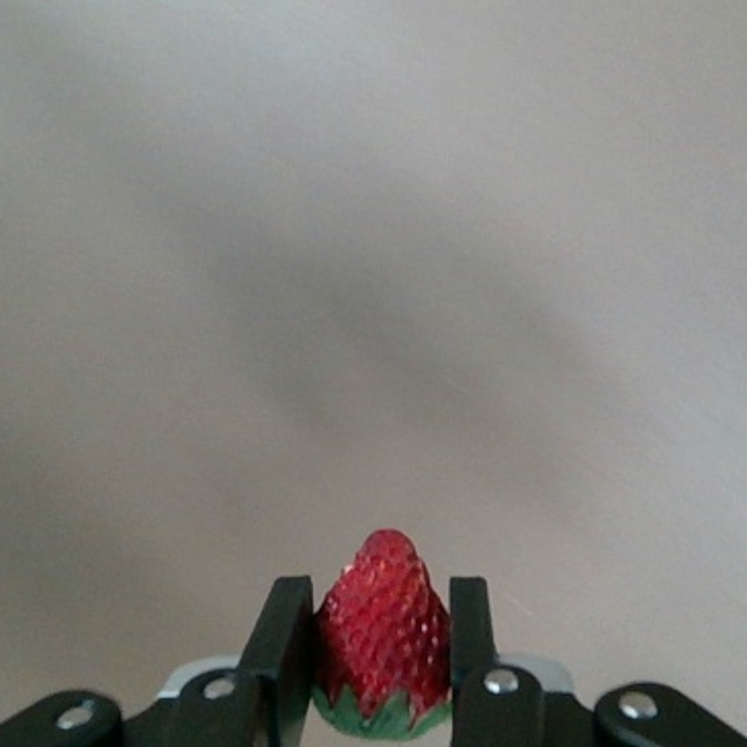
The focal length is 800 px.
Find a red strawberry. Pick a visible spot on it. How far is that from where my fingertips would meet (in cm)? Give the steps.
Where the fingertips would meet: at (380, 623), depth ≈ 16.4 cm
Red strawberry: at (379, 639), depth ≈ 13.9 cm
Forward = object depth - fingertip depth = 13.9 - 16.4 = -2.5 cm
Right of the fingertips ≈ 0.1 cm
Down from the fingertips ≈ -0.6 cm
Distance = sqrt(forward^2 + right^2 + down^2) = sqrt((-2.5)^2 + 0.1^2 + (-0.6)^2) = 2.6 cm
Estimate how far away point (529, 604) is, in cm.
28.5
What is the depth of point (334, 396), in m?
0.302
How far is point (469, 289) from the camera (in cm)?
29.3
